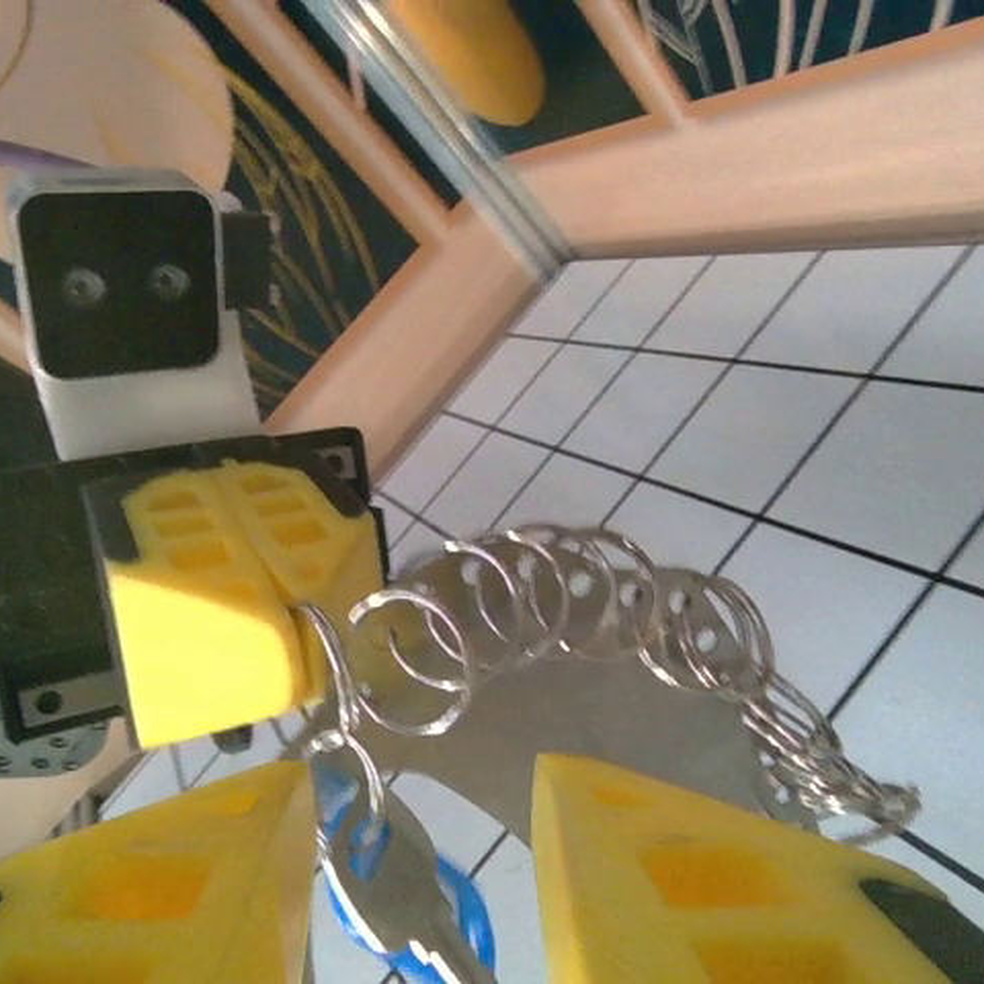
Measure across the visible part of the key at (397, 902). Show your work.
Physical size ≈ 1.4 cm
Edge pixels: (353, 924), (436, 885)
Size in the image = √((436 − 353)² + (924 − 885)²) = 92 px
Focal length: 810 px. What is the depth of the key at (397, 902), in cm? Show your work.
Distance = focal length × physical size / size in the image = 810 × 1.4 / 92 = 12.3 cm
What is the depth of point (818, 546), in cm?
39.4
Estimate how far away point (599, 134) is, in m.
0.65
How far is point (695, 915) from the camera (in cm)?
5.9
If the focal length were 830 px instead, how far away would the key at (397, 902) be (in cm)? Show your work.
Distance = focal length × physical size / size in the image = 830 × 1.4 / 92 = 12.6 cm
